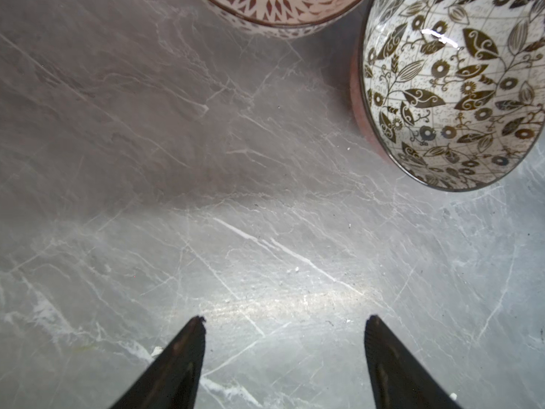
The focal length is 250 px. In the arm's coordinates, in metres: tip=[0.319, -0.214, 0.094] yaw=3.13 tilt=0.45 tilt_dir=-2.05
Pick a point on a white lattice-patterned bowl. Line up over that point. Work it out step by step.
White lattice-patterned bowl: pixel (278, 6)
Spot straight below the gripper: (262, 260)
Error right in the picture ≈ 0.008 m
Error up in the picture ≈ 0.146 m
Picture right, in the arm's axes = (cos(yaw), sin(yaw)) = (cos(3.13), sin(3.13)) = (-1.000, 0.012)
Picture up, in the arm's axes = (-sin(yaw), cos(yaw)) = (-0.012, -1.000)
Move = error right * picture right + error up * picture up = 0.008 * (-1.000, 0.012) + 0.146 * (-0.012, -1.000) = (-0.010, -0.146) m
Goal = tip + move = (0.319, -0.214) + (-0.010, -0.146) = (0.309, -0.360) m
Length of the move = sqrt((-0.010)^2 + (-0.146)^2) = 0.146 m
Lined up to begin with (within 0.02 m)? 0.146 >= 0.02, so no
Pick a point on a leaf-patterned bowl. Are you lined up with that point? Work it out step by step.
Leaf-patterned bowl: pixel (456, 59)
Spot straight below the gripper: (262, 260)
Error right in the picture ≈ 0.130 m
Error up in the picture ≈ 0.128 m
Picture right, in the arm's axes = (cos(yaw), sin(yaw)) = (cos(3.13), sin(3.13)) = (-1.000, 0.012)
Picture up, in the arm's axes = (-sin(yaw), cos(yaw)) = (-0.012, -1.000)
Move = error right * picture right + error up * picture up = 0.130 * (-1.000, 0.012) + 0.128 * (-0.012, -1.000) = (-0.132, -0.126) m
Goal = tip + move = (0.319, -0.214) + (-0.132, -0.126) = (0.187, -0.340) m
Length of the move = sqrt((-0.132)^2 + (-0.126)^2) = 0.182 m
Lined up (within 0.02 m)? 0.182 >= 0.02, so no
